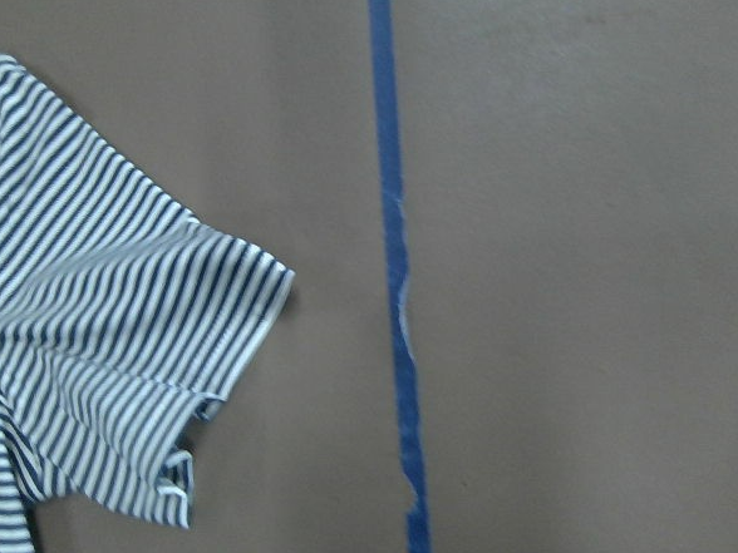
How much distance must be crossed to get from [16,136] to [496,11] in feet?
0.76

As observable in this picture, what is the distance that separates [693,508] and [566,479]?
0.05 meters

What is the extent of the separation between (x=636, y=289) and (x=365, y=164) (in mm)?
126

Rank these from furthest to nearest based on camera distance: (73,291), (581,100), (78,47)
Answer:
1. (78,47)
2. (73,291)
3. (581,100)

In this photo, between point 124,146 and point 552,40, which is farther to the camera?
point 124,146

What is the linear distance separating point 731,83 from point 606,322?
10.8 centimetres

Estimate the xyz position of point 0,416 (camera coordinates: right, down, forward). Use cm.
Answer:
(-17.1, 6.5, 27.2)

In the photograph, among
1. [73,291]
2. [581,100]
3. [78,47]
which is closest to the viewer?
[581,100]

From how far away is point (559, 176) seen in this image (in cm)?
24.2

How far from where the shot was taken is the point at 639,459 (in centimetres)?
23.2

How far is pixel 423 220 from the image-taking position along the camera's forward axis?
0.830 ft

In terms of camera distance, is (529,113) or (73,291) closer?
(529,113)

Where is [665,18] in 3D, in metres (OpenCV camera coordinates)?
(0.122, -0.106, 0.235)

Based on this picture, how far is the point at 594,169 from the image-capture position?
0.24m

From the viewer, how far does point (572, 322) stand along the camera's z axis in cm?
23.9

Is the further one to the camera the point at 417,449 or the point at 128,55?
the point at 128,55

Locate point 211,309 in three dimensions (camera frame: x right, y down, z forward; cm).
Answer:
(-7.0, 1.5, 26.1)

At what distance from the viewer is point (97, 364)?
0.27 m

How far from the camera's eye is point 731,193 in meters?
0.23

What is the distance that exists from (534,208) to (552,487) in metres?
0.12

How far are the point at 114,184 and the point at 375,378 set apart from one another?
155 millimetres

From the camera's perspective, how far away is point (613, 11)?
0.786ft

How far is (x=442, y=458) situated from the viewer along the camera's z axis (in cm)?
24.8
